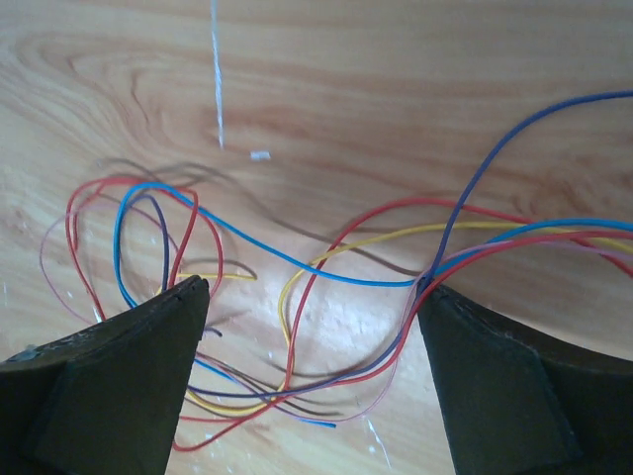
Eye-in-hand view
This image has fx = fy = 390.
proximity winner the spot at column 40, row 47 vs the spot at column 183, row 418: The spot at column 40, row 47
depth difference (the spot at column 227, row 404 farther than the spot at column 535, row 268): 0.081 metres
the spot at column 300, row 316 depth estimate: 0.178 metres
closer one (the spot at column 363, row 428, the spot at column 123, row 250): The spot at column 363, row 428
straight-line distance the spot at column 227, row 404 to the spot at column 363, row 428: 0.078 metres
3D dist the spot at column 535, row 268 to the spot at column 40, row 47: 0.246 metres
